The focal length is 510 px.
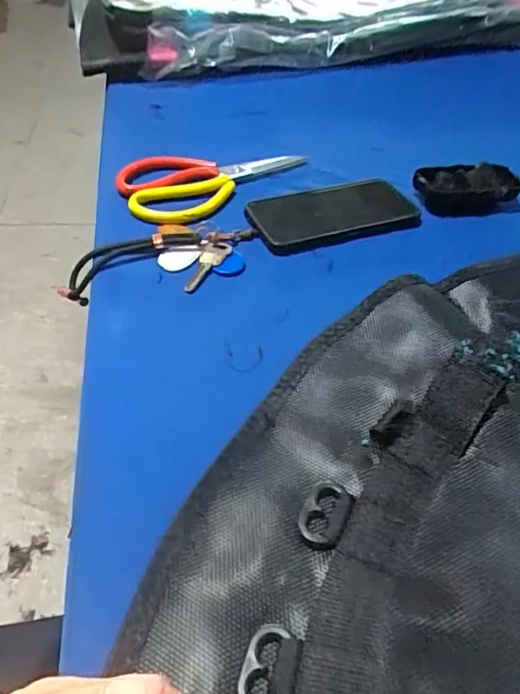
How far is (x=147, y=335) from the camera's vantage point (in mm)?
475

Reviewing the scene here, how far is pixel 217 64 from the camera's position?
731mm

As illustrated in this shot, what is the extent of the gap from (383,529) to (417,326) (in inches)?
6.03

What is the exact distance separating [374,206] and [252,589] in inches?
15.16

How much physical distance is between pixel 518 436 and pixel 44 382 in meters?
1.166

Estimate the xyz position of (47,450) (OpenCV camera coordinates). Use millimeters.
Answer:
(-469, 229, 1131)

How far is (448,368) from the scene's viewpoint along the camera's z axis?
34.4 cm

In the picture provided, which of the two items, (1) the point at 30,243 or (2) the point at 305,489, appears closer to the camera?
(2) the point at 305,489

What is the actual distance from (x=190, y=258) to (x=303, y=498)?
0.246 meters

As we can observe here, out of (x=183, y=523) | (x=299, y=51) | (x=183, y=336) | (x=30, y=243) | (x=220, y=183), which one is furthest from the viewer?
(x=30, y=243)

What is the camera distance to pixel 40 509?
3.414 ft

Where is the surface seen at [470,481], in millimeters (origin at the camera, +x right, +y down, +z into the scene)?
(128, 82, 311)

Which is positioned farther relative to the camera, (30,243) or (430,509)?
(30,243)

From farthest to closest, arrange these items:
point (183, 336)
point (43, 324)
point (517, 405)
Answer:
point (43, 324)
point (183, 336)
point (517, 405)

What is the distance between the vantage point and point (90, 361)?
0.496 meters

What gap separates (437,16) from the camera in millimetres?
861

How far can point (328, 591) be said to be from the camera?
0.269 metres

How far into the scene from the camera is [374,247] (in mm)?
492

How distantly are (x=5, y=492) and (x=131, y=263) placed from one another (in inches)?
32.51

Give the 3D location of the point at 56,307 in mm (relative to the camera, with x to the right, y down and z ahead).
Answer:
(-564, -109, 1415)

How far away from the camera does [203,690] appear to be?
0.238 m

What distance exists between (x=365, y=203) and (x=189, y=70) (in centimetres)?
38.3

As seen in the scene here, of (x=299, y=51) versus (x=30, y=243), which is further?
(x=30, y=243)
